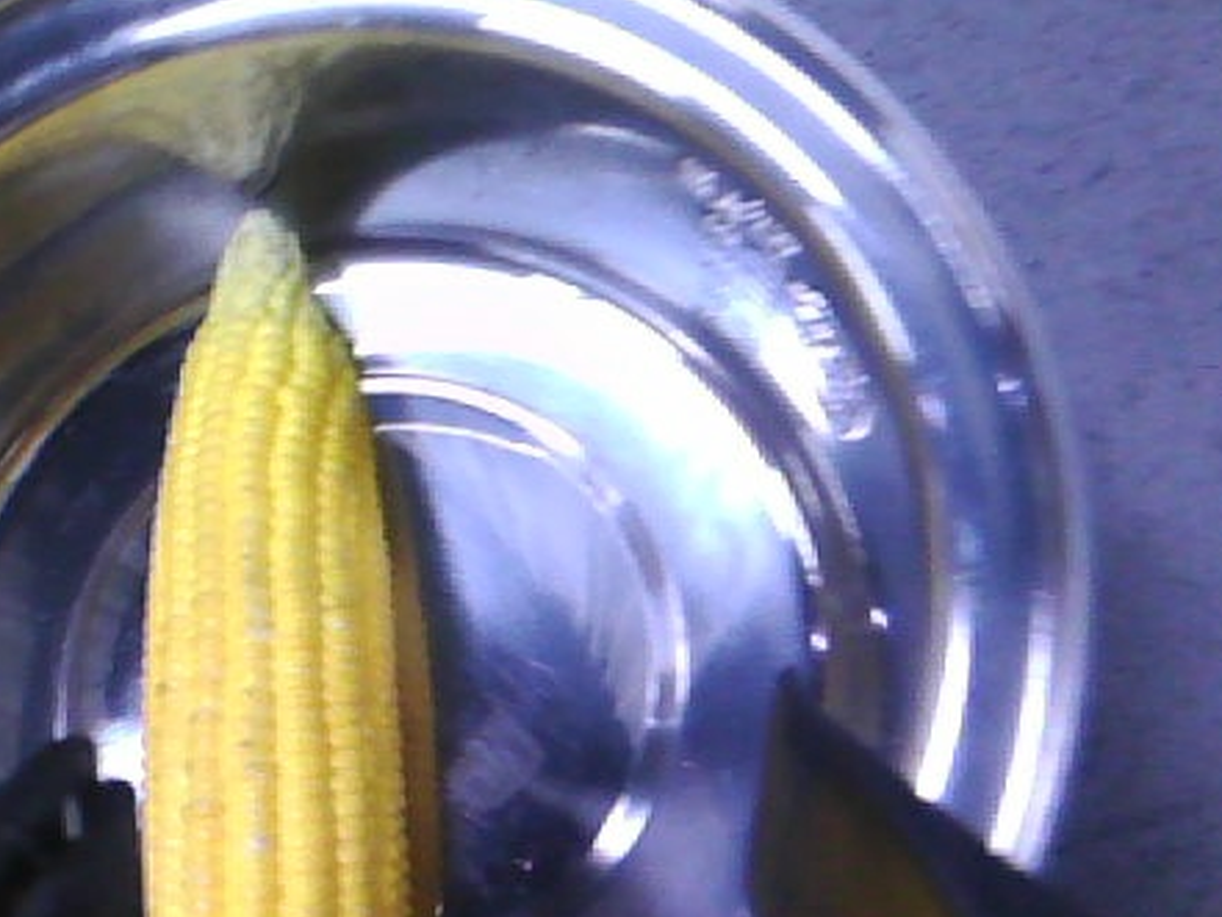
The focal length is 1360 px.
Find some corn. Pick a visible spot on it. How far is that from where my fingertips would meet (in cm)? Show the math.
Where the fingertips would meet: at (447, 826), depth ≈ 11.7 cm
Corn: at (275, 843), depth ≈ 22.6 cm
Ahead = object depth − fingertip depth = 22.6 − 11.7 = 10.9 cm
Right of the fingertips ≈ -2.6 cm
Down from the fingertips ≈ 3.3 cm
Straight-line distance = √(ahead² + right² + down²) = √(10.9² + (-2.6)² + 3.3²) = 11.7 cm
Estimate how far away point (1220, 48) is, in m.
0.36
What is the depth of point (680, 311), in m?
0.27
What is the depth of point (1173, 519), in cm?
31.9
